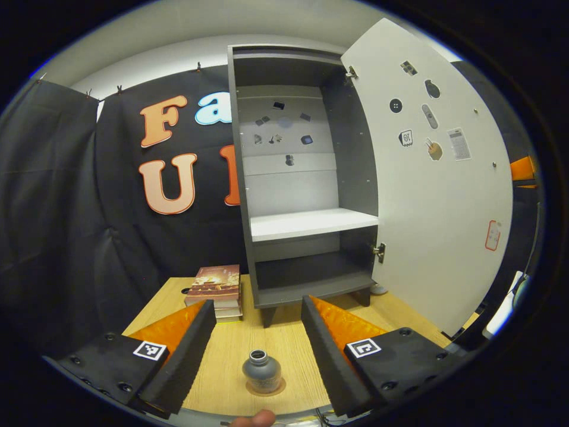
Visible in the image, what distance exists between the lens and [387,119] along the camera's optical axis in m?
0.36

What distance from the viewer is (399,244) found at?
38.7cm

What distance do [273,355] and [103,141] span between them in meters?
1.35

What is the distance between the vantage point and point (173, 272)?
2.721 feet

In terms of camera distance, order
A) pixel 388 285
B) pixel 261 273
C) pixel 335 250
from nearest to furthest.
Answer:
pixel 388 285 < pixel 261 273 < pixel 335 250

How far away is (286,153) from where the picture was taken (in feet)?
2.28

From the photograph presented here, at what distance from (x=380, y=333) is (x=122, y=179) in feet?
3.80

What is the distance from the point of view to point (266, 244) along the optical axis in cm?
68.9

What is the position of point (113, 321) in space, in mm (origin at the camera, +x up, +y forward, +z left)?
(-639, 505, 838)

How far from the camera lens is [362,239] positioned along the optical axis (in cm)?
56.9

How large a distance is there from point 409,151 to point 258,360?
49.9 cm

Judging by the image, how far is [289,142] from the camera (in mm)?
689

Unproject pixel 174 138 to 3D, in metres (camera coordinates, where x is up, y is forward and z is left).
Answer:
(0.432, 0.764, 0.531)

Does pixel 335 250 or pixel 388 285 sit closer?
pixel 388 285

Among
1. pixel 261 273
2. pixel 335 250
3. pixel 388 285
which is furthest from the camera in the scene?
pixel 335 250

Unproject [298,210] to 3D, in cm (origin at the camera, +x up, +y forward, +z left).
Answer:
(1.4, 72.8, -5.5)

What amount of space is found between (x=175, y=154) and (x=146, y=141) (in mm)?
214

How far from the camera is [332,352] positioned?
0.229ft

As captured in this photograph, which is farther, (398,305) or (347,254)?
(347,254)

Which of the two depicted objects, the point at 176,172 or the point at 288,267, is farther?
the point at 176,172

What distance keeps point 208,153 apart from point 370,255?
2.671 feet

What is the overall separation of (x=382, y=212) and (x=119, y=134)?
1285 mm

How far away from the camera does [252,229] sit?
0.47 metres
